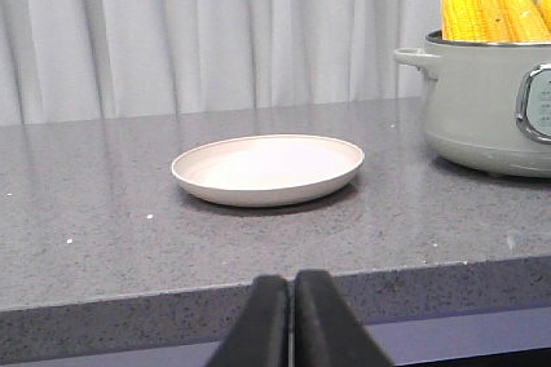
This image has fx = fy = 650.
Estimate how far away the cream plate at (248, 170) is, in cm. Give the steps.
Actual size ≈ 18.8 cm
Opposite edges: (171, 170), (357, 170)
Apparent size = 357 − 171 = 186 px
Distance = focal length × actual size ÷ apparent size = 650 × 18.8 ÷ 186 = 65.7 cm
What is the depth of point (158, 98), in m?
1.052
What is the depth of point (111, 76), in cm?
103.4
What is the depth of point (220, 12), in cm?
102.0
